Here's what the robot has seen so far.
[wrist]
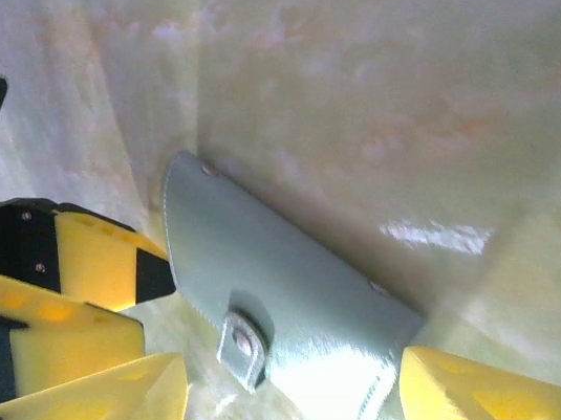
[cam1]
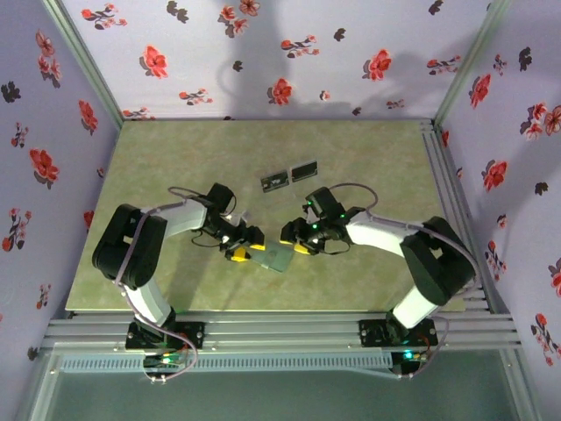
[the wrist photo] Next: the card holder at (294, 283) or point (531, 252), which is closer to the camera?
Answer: point (531, 252)
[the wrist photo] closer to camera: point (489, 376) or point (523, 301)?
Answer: point (489, 376)
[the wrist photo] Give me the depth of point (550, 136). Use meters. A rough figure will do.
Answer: 0.08m
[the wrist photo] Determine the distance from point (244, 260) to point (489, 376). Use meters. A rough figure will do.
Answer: 0.08m
